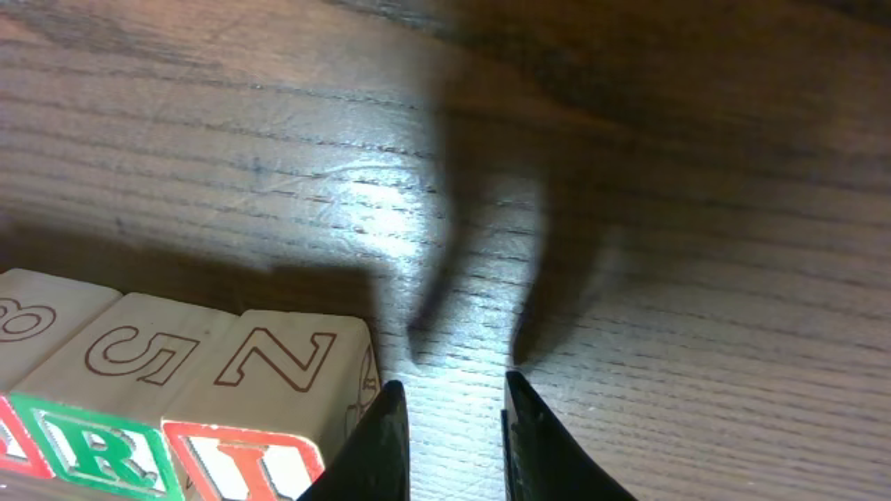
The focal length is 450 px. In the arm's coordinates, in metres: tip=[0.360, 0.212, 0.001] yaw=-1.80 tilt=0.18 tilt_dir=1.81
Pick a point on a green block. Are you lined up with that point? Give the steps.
Green block: at (106, 452)
Going straight down, the gripper lands at: (448, 377)
Gap right in the image ≈ -0.063 m
Gap up in the image ≈ -0.001 m
Image right, in the arm's axes = (cos(yaw), sin(yaw)) = (cos(-1.80), sin(-1.80)) = (-0.227, -0.974)
Image up, in the arm's axes = (-sin(yaw), cos(yaw)) = (0.974, -0.227)
Move = gap right × image right + gap up × image up = -0.063 × (-0.227, -0.974) + (-0.001) × (0.974, -0.227) = (0.013, 0.062) m
New position = tip + move = (0.360, 0.212) + (0.013, 0.062) = (0.373, 0.274) m
Distance to move = √(0.013² + 0.062²) = 0.063 m
Lined up (within 0.02 m)? 0.063 ≥ 0.02, so no
